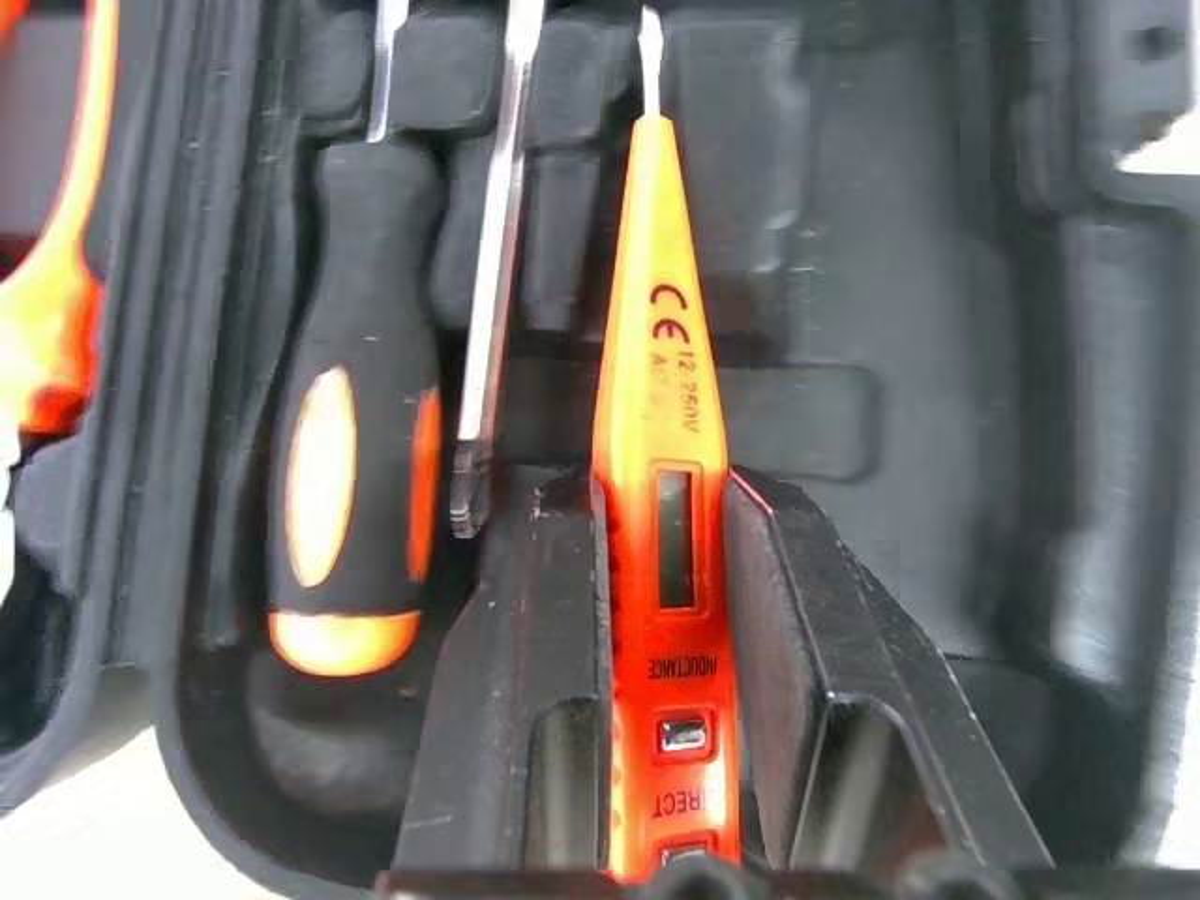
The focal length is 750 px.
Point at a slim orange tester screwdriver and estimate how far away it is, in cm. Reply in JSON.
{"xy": [653, 544], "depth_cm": 9.0}
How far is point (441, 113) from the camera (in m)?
0.12
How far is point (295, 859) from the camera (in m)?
0.11
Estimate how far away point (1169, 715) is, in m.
0.09
